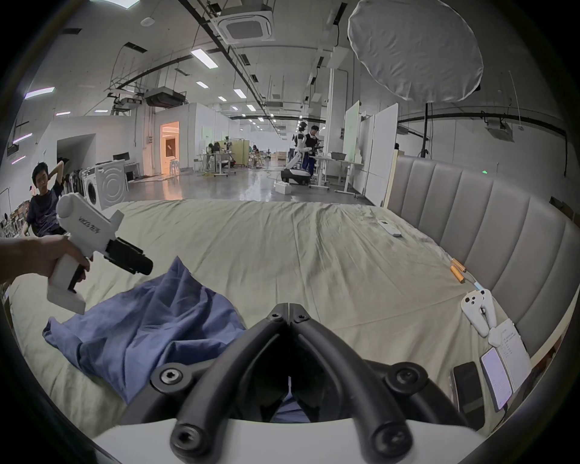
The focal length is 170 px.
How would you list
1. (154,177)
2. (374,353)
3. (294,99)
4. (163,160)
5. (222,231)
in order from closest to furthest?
1. (374,353)
2. (222,231)
3. (154,177)
4. (163,160)
5. (294,99)

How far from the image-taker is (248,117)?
6.036 m

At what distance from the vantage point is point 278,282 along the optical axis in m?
0.360

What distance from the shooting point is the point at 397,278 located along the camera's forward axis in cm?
37.8

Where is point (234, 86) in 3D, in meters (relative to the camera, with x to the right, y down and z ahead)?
(-2.246, -5.825, 4.995)

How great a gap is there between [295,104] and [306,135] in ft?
13.284

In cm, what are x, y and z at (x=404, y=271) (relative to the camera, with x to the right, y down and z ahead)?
(31.8, 11.0, 40.3)

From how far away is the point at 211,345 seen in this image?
0.597 feet

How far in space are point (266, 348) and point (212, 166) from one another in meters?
6.758

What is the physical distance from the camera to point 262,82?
5.556 meters

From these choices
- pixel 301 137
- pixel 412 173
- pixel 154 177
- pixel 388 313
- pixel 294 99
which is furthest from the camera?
pixel 294 99

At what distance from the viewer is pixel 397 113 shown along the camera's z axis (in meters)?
1.725

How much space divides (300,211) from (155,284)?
25.44 inches

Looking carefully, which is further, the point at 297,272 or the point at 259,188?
the point at 259,188

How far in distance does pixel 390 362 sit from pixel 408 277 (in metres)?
0.261

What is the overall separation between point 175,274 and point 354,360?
0.373 meters

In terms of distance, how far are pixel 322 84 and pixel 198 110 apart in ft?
16.253

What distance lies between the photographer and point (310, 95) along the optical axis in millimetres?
5563

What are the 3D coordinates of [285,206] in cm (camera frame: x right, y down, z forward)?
(-2.5, -12.8, 84.0)

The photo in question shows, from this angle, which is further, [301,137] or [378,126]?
[301,137]

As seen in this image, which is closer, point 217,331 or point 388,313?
point 217,331

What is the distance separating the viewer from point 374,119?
2.563 metres

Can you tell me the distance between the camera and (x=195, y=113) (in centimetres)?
497.1
